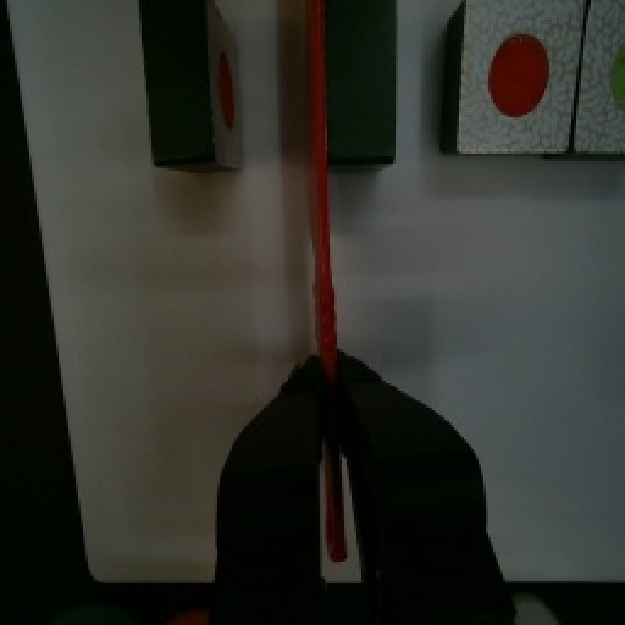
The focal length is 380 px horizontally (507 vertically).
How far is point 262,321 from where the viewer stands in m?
0.163

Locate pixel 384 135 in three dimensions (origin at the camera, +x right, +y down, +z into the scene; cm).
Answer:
(2.1, -4.0, 11.5)

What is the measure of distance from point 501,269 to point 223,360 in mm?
120

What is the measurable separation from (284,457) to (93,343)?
5.10 inches

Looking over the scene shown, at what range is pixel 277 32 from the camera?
14.5cm

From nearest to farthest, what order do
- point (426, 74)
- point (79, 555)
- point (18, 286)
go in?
point (426, 74) < point (18, 286) < point (79, 555)

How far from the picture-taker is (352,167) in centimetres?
13.8

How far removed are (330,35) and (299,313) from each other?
3.15 inches

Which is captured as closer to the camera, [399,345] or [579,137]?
[579,137]

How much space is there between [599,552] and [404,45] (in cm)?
18.8

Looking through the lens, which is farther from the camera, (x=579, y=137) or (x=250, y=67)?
(x=250, y=67)

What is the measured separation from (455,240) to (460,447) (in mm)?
94

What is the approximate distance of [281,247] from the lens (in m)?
0.158

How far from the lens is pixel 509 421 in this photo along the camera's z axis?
0.543 ft

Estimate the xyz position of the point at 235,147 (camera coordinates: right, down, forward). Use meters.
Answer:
(-0.029, -0.046, 0.141)

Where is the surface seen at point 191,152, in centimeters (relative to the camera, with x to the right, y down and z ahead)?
(-3.9, -3.8, 12.0)

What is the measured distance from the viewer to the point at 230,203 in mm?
156

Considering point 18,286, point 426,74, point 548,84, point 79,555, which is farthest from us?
point 79,555

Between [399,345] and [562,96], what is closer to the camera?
[562,96]

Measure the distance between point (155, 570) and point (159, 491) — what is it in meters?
0.033

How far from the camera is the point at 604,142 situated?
4.76 inches

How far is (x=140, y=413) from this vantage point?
0.565ft

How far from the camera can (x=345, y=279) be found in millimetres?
159
